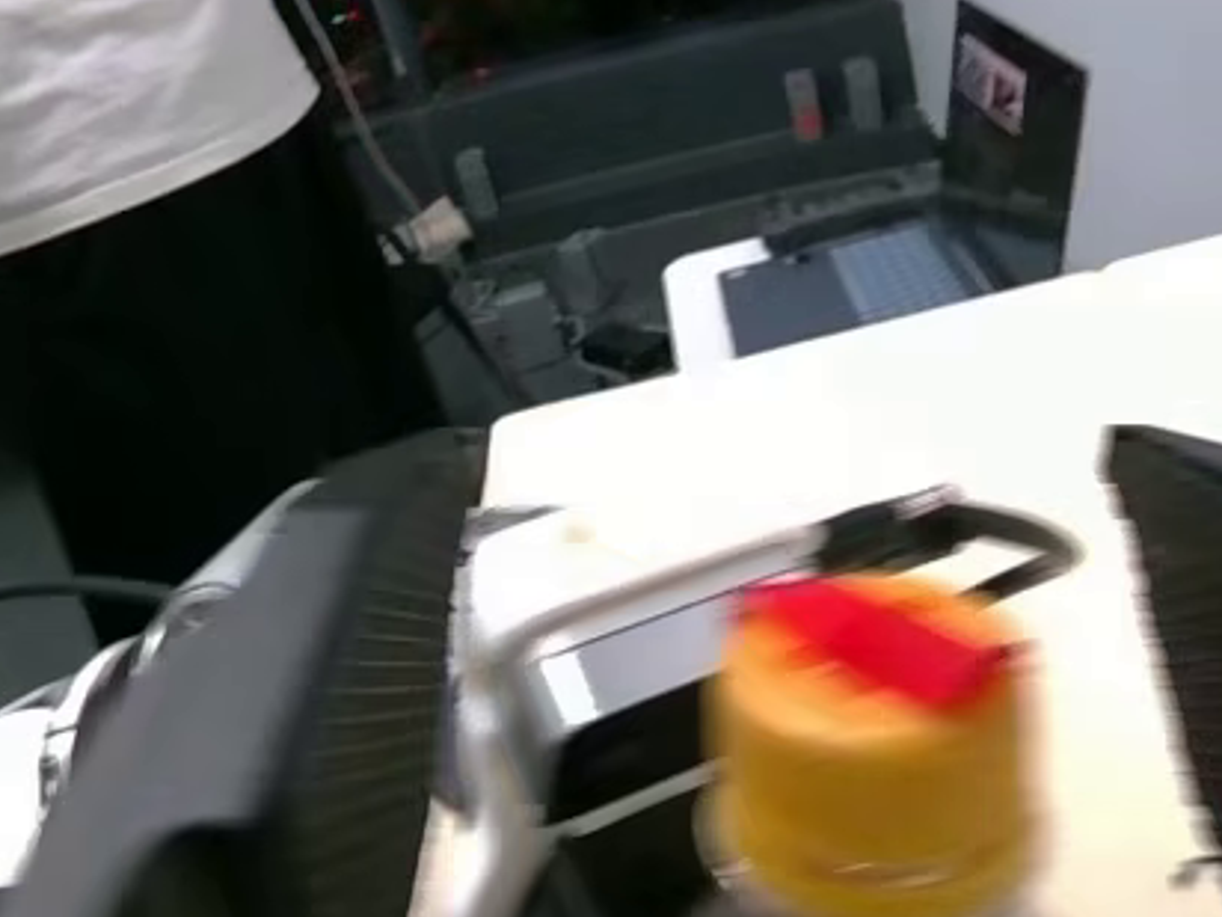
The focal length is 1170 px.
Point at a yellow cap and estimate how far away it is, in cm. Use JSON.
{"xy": [873, 805], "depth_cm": 9.7}
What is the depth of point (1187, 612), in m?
0.092
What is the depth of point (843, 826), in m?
0.098
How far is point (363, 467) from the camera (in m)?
0.087
